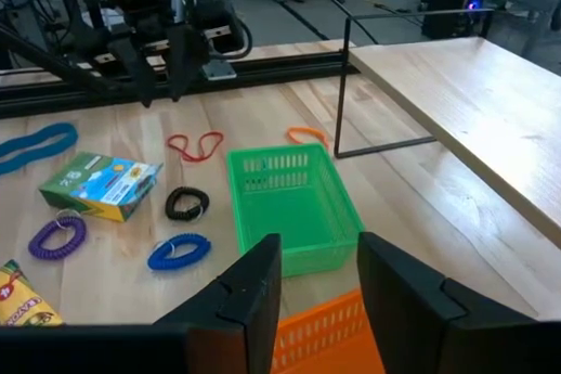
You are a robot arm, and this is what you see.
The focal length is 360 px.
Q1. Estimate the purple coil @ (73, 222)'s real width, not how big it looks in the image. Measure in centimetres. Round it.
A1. 5 cm

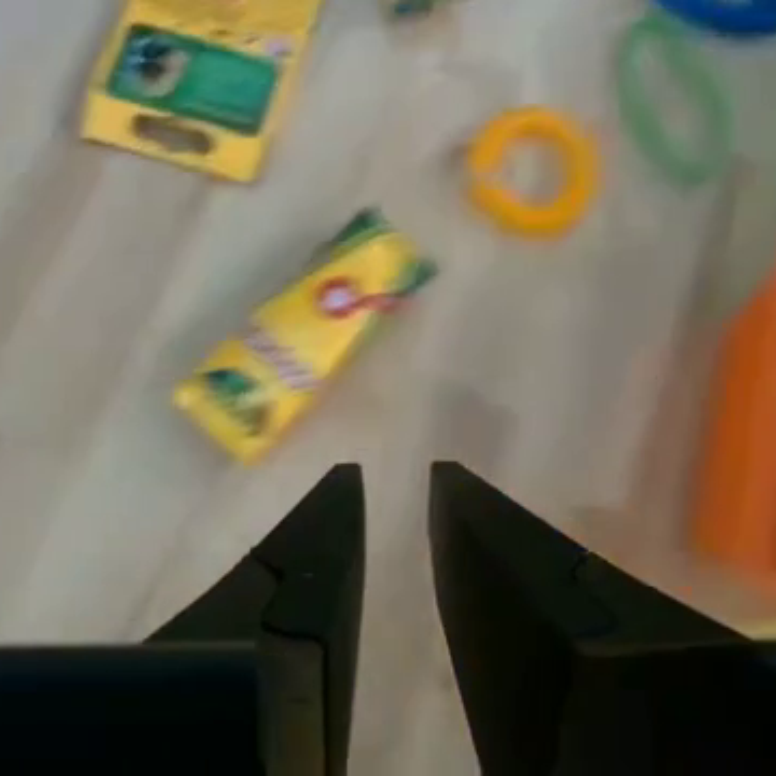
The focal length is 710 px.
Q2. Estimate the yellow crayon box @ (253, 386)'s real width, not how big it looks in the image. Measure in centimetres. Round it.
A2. 3 cm

